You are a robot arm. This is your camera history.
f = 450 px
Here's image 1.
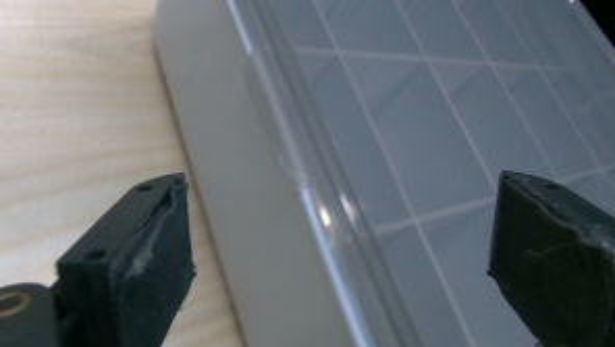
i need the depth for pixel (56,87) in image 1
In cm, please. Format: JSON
{"value_cm": 18.4}

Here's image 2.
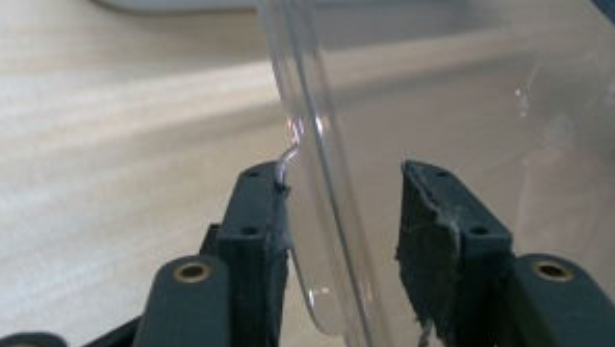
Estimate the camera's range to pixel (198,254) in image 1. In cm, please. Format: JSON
{"value_cm": 18.4}

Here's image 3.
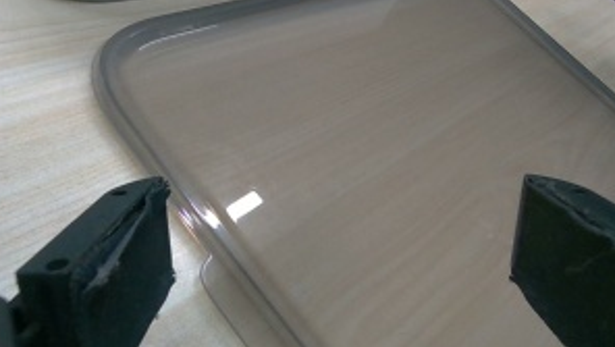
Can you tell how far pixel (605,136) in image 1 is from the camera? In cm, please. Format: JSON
{"value_cm": 28.6}

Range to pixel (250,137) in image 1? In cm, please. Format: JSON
{"value_cm": 14.4}

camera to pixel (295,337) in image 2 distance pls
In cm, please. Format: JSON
{"value_cm": 15.1}

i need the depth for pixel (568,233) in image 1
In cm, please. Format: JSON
{"value_cm": 7.6}

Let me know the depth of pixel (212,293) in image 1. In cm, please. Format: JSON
{"value_cm": 18.0}

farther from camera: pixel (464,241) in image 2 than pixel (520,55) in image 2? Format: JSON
{"value": false}

